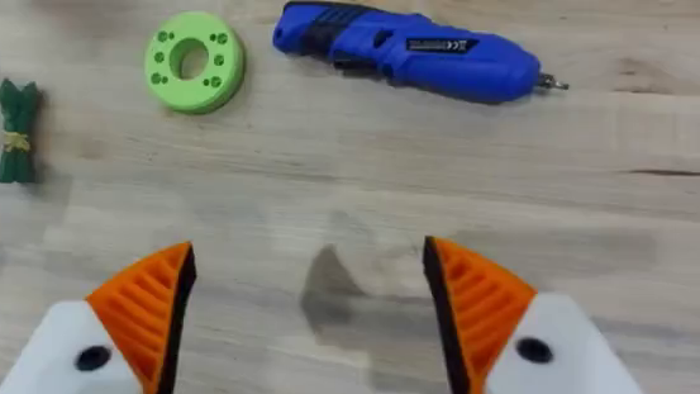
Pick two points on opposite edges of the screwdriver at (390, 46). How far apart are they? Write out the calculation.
Physical size ≈ 23.2 cm
Endpoints: (277, 21), (567, 85)
Size in the image = √((567 − 277)² + (85 − 21)²) = 297 px
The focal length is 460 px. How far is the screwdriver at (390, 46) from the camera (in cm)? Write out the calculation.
Depth = focal length × physical size ÷ size in the image = 460 × 23.2 ÷ 297 = 35.9 cm
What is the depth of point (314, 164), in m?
0.40
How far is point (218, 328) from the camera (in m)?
0.41
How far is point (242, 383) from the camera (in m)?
0.40
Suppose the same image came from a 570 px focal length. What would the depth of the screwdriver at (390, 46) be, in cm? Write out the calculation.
Depth = focal length × physical size ÷ size in the image = 570 × 23.2 ÷ 297 = 44.5 cm
